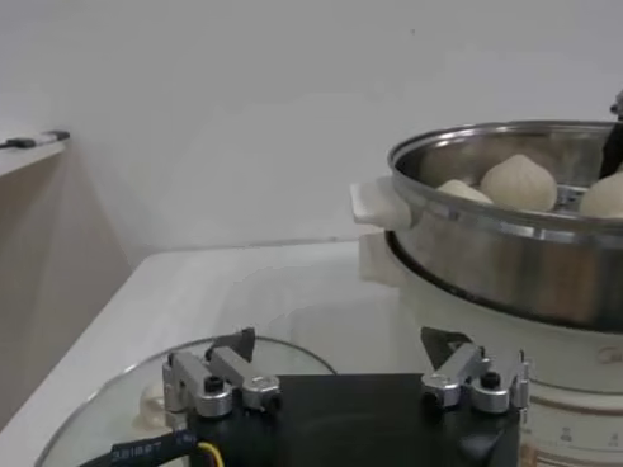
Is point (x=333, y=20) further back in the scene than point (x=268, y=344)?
yes
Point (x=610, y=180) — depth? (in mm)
364
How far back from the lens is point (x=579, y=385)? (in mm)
275
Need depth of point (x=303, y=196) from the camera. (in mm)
700
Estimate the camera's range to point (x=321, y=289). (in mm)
590
